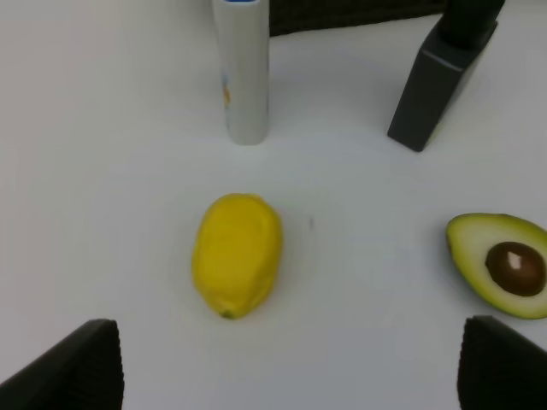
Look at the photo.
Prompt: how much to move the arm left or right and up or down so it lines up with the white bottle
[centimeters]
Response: Left: 2.6cm, then up: 2.6cm

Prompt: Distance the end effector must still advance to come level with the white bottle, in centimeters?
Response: 24.5cm

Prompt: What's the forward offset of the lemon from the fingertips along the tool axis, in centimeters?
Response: 18.3cm

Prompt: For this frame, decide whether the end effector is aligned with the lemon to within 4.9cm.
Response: No

